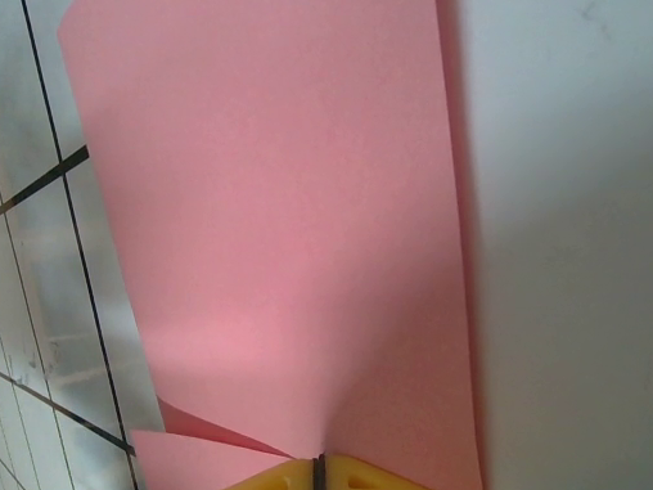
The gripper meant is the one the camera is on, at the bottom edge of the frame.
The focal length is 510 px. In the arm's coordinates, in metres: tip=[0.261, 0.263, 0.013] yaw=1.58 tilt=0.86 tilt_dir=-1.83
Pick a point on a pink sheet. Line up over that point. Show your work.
Pink sheet: pixel (265, 122)
Going straight down, the gripper lands at: (333, 478)
Offset right in the image ≈ -0.013 m
Offset up in the image ≈ 0.064 m
Image right, in the arm's axes = (cos(yaw), sin(yaw)) = (cos(1.58), sin(1.58)) = (-0.009, 1.000)
Image up, in the arm's axes = (-sin(yaw), cos(yaw)) = (-1.000, -0.009)
Move = offset right × image right + offset up × image up = -0.013 × (-0.009, 1.000) + 0.064 × (-1.000, -0.009) = (-0.064, -0.014) m
Target = tip + move = (0.261, 0.263) + (-0.064, -0.014) = (0.197, 0.249) m
Length of the move = √((-0.064)² + (-0.014)²) = 0.066 m
Lined up before the move (within 0.02 m)? 0.066 ≥ 0.02, so no
